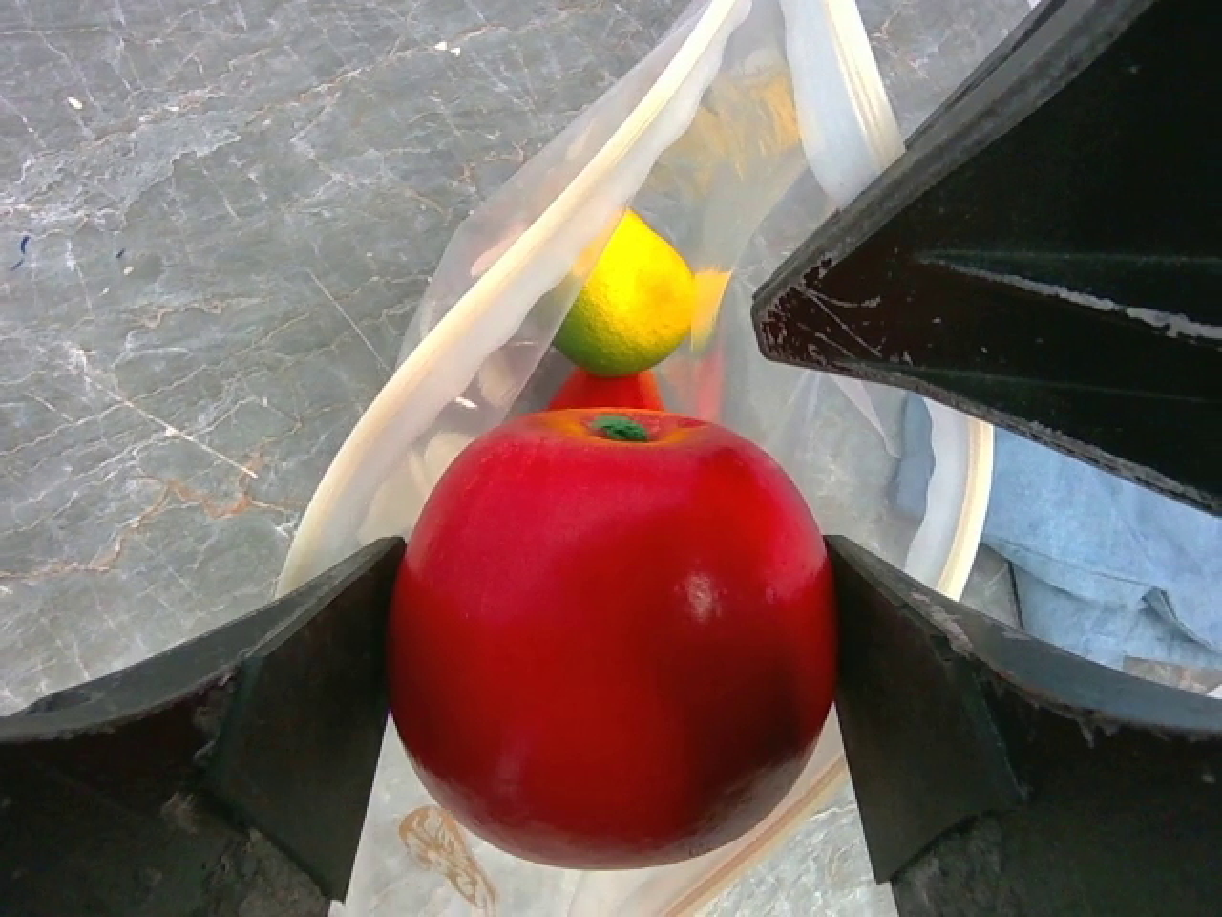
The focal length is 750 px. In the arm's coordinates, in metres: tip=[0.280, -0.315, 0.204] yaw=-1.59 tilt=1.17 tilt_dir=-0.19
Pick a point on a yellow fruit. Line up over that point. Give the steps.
Yellow fruit: pixel (631, 316)
Going straight down, the gripper lands at: (610, 553)
Offset right in the picture ≈ 0.045 m
Offset up in the picture ≈ 0.101 m
Picture right, in the arm's axes = (cos(yaw), sin(yaw)) = (cos(-1.59), sin(-1.59)) = (-0.019, -1.000)
Picture up, in the arm's axes = (-sin(yaw), cos(yaw)) = (1.000, -0.019)
Move = offset right × picture right + offset up × picture up = 0.045 × (-0.019, -1.000) + 0.101 × (1.000, -0.019) = (0.100, -0.047) m
Target = tip + move = (0.280, -0.315) + (0.100, -0.047) = (0.380, -0.362) m
Distance to move = √(0.100² + (-0.047)²) = 0.110 m
Already lined up (within 0.02 m)? 0.110 ≥ 0.02, so no
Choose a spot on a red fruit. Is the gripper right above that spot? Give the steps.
Red fruit: pixel (613, 616)
Going straight down, the gripper lands at: (610, 553)
Offset right in the picture ≈ -0.018 m
Offset up in the picture ≈ -0.014 m
Picture right, in the arm's axes = (cos(yaw), sin(yaw)) = (cos(-1.59), sin(-1.59)) = (-0.019, -1.000)
Picture up, in the arm's axes = (-sin(yaw), cos(yaw)) = (1.000, -0.019)
Move = offset right × picture right + offset up × picture up = -0.018 × (-0.019, -1.000) + (-0.014) × (1.000, -0.019) = (-0.014, 0.018) m
Target = tip + move = (0.280, -0.315) + (-0.014, 0.018) = (0.266, -0.297) m
Distance to move = √((-0.014)² + 0.018²) = 0.023 m
Lined up (within 0.02 m)? 0.023 ≥ 0.02, so no
